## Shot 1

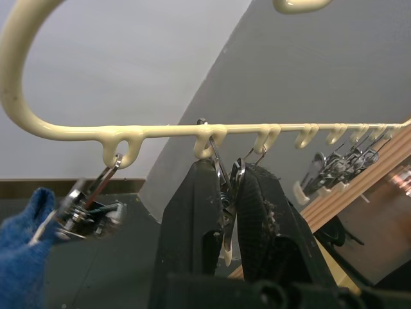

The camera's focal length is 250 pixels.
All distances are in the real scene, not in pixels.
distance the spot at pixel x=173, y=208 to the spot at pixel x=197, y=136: 0.040 m.
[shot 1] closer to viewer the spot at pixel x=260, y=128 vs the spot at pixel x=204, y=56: The spot at pixel x=260, y=128.
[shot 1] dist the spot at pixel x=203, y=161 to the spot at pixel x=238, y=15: 0.890 m.
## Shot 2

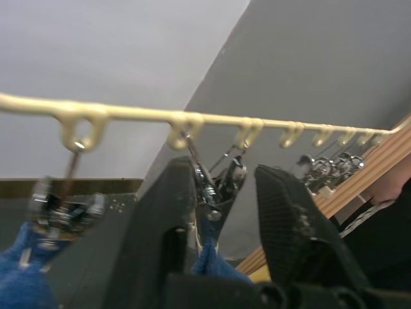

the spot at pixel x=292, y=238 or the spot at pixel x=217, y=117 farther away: The spot at pixel x=217, y=117.
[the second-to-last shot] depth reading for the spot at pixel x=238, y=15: 0.837 m.
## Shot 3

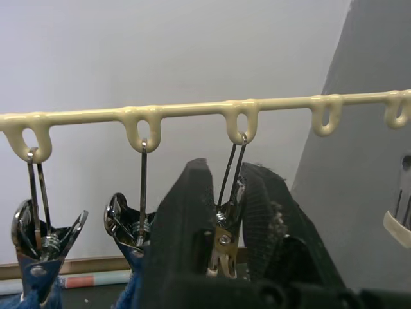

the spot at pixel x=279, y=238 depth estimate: 0.066 m.
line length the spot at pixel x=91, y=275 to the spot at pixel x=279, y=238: 0.993 m.
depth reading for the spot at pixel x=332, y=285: 0.060 m.
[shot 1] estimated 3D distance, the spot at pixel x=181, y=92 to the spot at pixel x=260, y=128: 0.821 m.
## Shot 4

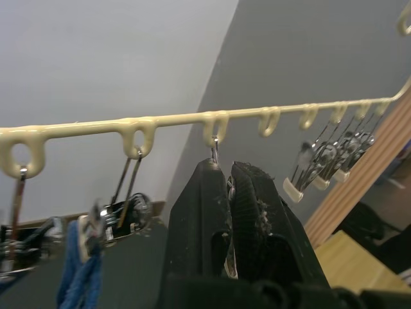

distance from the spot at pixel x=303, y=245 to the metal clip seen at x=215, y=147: 0.066 m.
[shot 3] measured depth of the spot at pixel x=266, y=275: 0.069 m.
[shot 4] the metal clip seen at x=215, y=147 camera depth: 0.121 m.
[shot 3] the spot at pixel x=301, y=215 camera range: 0.072 m.
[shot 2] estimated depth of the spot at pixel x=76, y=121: 0.093 m.
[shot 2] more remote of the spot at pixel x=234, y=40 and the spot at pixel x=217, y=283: The spot at pixel x=234, y=40.
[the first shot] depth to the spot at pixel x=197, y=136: 0.101 m.
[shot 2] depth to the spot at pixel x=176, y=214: 0.066 m.
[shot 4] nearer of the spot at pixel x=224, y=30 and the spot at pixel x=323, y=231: The spot at pixel x=323, y=231.
